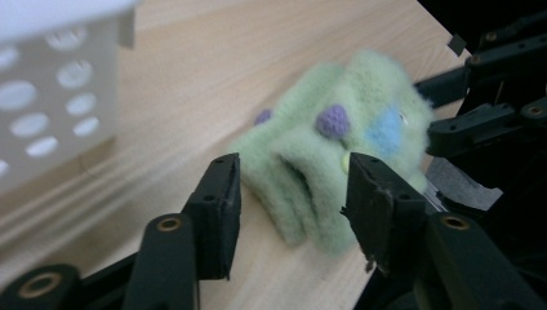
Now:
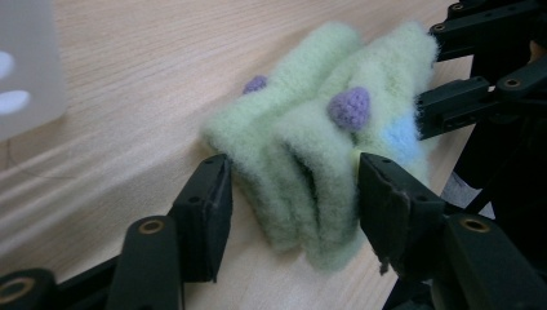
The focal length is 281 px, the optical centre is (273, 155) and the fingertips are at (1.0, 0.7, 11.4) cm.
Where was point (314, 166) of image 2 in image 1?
[301, 169]
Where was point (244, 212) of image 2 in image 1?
[261, 215]
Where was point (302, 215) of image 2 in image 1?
[301, 209]
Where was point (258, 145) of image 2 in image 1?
[264, 161]
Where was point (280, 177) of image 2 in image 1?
[281, 182]
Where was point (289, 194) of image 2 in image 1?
[290, 195]
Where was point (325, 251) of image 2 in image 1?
[324, 236]
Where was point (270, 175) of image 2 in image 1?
[274, 182]
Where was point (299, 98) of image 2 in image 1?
[296, 124]
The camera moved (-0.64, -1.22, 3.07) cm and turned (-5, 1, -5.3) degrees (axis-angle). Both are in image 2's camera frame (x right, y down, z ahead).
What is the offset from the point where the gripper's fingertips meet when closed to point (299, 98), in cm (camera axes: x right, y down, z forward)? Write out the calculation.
Same point in image 1: (296, 124)
Lens distortion: small
With the camera's turn undone = (296, 124) rotated by (5, -1, 5.3) degrees = (295, 101)
Parallax in x = 295 - 299 = -4 px, too small to triangulate
Depth by eye: about 12.1 cm
Right of the camera = (x - centre x) * depth / focal length = (299 - 273) * 12.1 / 281 = 1.1 cm
Down from the camera = (y - centre y) * depth / focal length = (98 - 155) * 12.1 / 281 = -2.5 cm
Offset = (right, down, depth) - fingertips = (1.1, -2.5, 12.1) - (1.0, 0.7, 11.4) = (0.1, -3.2, 0.7) cm
Is that point where the fingertips would close? no
